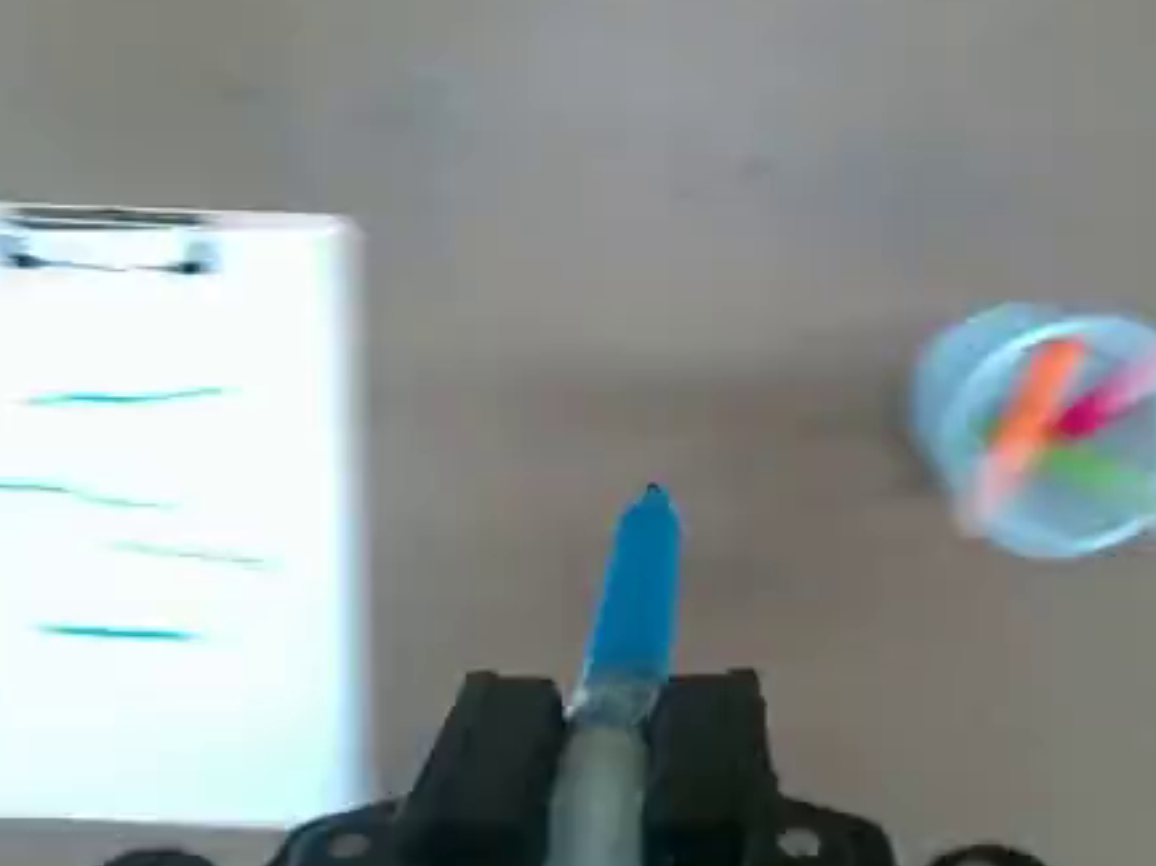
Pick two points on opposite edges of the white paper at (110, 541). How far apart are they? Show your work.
Physical size ≈ 27.8 cm
Edge pixels: (102, 269), (119, 818)
Size in the image = √((119 - 102)² + (818 - 269)²) = 549 px
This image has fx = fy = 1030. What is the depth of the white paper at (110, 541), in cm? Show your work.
Distance = focal length · physical size / size in the image = 1030 · 27.8 / 549 = 52.2 cm
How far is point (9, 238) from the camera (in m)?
0.469
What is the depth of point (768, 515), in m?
0.489
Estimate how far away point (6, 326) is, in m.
0.477
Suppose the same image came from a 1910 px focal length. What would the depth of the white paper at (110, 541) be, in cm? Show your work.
Distance = focal length · physical size / size in the image = 1910 · 27.8 / 549 = 96.7 cm
